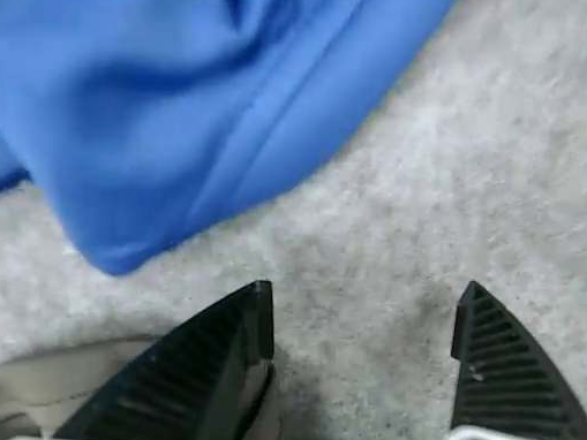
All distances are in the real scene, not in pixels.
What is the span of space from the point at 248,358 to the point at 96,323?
46mm

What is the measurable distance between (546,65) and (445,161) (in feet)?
0.100

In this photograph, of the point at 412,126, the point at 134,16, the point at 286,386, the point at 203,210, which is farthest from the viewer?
the point at 286,386

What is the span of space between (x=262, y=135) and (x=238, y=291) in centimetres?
3.9

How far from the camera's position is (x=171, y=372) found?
0.094 m

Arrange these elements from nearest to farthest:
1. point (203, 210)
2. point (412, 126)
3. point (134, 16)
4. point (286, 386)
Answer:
point (134, 16)
point (203, 210)
point (412, 126)
point (286, 386)

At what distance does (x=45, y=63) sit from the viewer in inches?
2.95

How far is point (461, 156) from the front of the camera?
0.413 feet

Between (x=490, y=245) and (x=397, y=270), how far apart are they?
0.025 meters

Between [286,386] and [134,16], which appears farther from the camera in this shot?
[286,386]

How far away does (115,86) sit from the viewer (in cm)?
8.2

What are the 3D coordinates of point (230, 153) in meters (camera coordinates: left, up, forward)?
(0.012, 0.012, 0.096)

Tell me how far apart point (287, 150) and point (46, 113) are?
42mm

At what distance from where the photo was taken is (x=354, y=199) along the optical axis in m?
0.128

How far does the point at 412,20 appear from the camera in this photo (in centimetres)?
10.1

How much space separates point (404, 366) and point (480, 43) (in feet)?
0.287

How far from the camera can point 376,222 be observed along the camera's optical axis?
131mm

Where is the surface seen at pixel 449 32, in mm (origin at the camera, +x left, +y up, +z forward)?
(-34, 41, 115)

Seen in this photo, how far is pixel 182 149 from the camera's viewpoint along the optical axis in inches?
3.60

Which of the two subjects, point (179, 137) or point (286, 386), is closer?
point (179, 137)

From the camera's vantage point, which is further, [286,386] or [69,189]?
[286,386]

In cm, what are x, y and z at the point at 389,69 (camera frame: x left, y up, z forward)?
(-1.9, 3.0, 10.5)

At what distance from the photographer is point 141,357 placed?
0.321 ft
